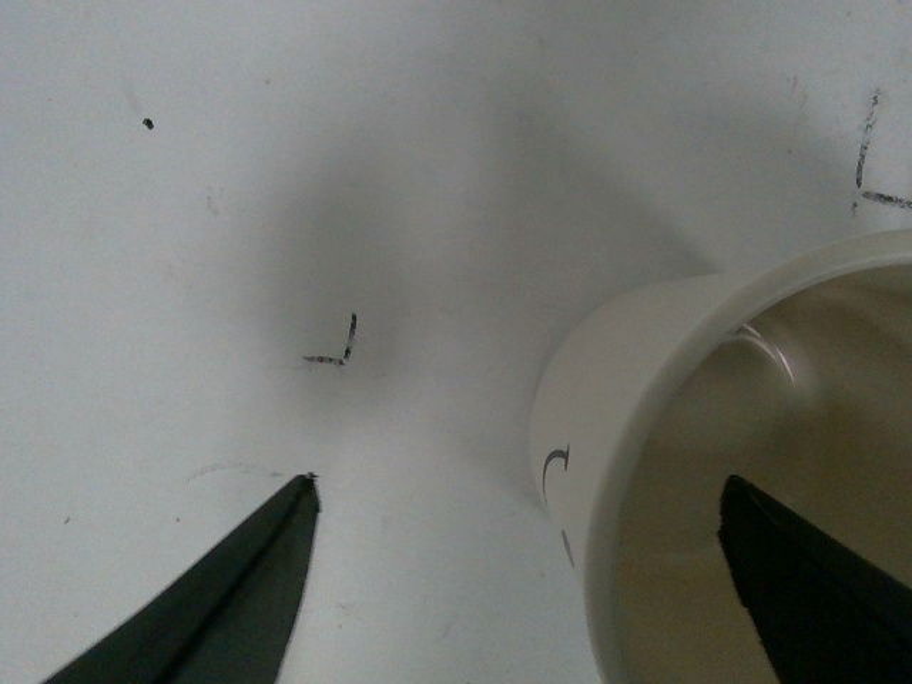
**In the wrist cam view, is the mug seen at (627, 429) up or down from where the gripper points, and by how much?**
Up: 1.7 cm

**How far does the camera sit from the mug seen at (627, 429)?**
8.4 cm

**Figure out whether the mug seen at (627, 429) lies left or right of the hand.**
Right

